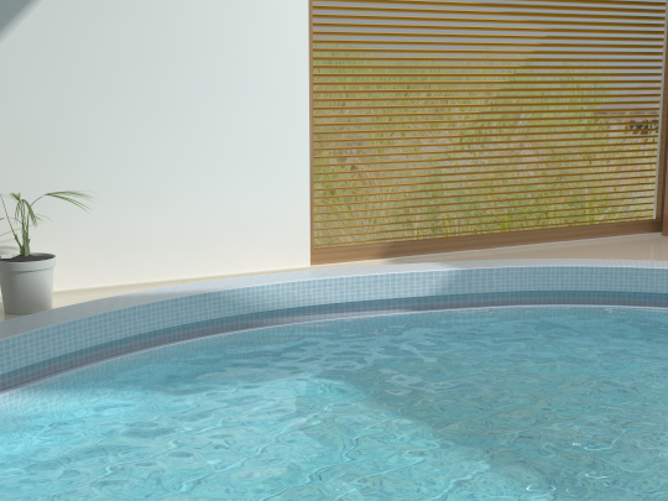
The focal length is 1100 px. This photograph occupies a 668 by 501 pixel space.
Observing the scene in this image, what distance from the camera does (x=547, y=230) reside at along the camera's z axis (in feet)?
34.7

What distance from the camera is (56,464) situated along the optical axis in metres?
5.30

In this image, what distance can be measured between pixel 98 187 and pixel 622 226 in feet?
17.9

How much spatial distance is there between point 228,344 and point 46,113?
212cm

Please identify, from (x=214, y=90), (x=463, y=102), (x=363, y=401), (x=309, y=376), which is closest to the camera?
(x=363, y=401)

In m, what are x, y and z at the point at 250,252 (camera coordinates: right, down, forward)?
(-0.67, 0.02, 8.88)

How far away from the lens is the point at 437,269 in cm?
872

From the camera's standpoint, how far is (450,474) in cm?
515

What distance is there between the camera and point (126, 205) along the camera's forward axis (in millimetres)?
8325

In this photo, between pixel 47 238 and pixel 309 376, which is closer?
pixel 309 376

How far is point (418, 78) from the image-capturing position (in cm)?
1632

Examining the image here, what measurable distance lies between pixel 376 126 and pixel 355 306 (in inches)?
326

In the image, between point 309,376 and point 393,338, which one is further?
point 393,338

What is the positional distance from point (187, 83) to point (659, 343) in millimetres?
3985

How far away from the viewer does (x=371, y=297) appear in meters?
8.53

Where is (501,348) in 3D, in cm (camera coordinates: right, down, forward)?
(116, 68, 755)

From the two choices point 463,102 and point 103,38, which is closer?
point 103,38

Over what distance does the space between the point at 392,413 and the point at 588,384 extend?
136 cm

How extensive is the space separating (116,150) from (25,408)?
2613 millimetres

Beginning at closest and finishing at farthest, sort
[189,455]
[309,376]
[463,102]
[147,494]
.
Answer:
[147,494]
[189,455]
[309,376]
[463,102]

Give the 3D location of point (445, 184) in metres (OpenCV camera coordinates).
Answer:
(1.68, -0.97, 16.46)

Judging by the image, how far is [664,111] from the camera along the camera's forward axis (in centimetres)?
1116

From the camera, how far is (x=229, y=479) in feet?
16.7
